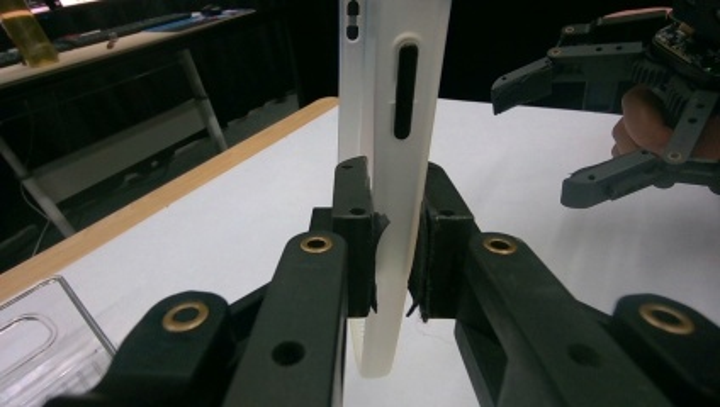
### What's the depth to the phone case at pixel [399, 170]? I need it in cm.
7.9

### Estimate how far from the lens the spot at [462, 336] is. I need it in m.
0.086

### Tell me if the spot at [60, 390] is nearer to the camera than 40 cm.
yes

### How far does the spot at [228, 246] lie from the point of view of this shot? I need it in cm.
36.3

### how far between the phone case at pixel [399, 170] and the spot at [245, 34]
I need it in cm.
250.8

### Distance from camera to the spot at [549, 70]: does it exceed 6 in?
yes

